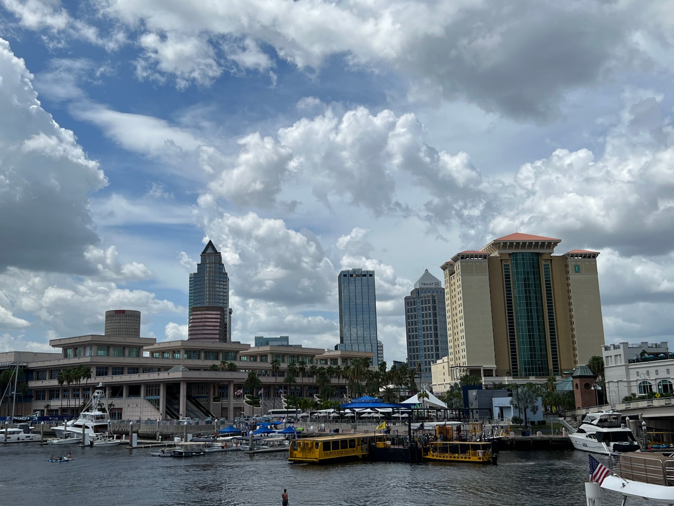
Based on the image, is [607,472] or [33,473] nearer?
[607,472]

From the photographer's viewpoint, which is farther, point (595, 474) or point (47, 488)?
point (47, 488)

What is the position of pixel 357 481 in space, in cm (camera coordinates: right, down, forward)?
(206, 2406, 6807)

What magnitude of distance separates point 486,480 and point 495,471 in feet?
26.3

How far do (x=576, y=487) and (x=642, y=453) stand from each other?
137ft

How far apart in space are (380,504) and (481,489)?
11809 mm

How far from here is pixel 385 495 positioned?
5827cm

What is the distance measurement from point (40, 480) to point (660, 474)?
2669 inches

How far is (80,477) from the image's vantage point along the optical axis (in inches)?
2861

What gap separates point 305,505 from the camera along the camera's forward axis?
5341cm

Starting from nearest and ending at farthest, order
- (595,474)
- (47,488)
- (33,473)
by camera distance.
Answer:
(595,474), (47,488), (33,473)

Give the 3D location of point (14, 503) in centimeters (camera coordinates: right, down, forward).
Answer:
(-2859, 2222, 5510)

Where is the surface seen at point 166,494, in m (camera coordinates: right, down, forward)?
(-16.13, 22.83, 59.74)

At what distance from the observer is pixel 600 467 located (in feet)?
68.9

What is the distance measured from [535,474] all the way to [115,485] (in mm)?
44889

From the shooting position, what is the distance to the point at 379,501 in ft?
182

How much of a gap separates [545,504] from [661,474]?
34355 millimetres

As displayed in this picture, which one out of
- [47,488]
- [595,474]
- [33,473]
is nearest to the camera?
[595,474]

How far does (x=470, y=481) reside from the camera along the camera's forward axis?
66.7 meters

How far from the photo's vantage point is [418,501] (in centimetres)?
5504

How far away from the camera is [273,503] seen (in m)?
54.4

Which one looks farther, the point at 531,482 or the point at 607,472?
the point at 531,482

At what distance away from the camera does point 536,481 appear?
6616 centimetres
